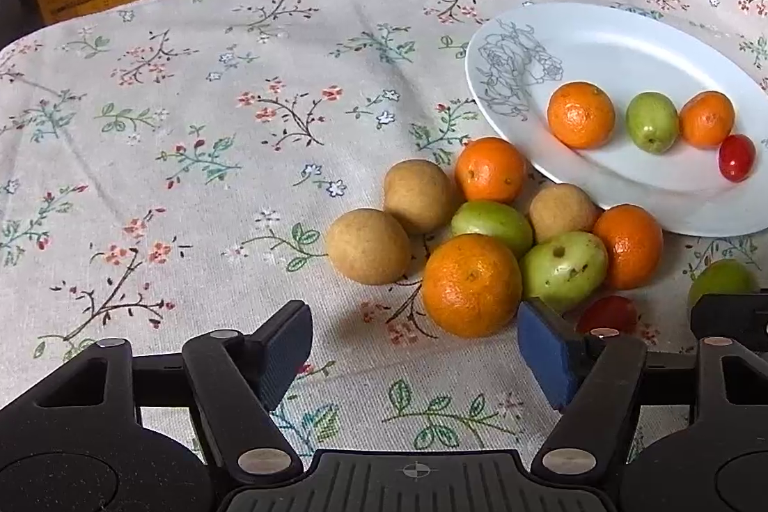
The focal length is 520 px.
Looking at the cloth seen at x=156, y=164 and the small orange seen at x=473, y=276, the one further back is the cloth.
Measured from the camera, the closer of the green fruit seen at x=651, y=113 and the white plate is the green fruit.
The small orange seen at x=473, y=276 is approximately 0.033 m in width.
